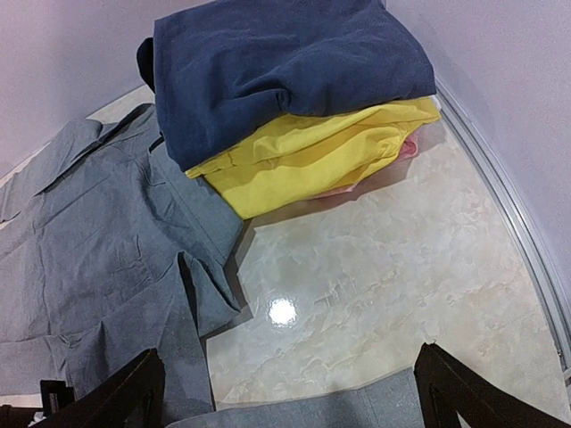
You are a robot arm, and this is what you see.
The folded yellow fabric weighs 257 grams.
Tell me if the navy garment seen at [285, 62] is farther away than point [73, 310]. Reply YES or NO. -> NO.
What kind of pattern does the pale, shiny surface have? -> It has a marble-like pattern of faint, irregular veins.
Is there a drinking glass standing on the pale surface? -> No, there isn't.
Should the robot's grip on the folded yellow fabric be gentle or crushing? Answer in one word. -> Gentle
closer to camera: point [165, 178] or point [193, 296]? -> Point [193, 296].
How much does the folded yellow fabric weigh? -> The folded yellow fabric weighs 257 grams.
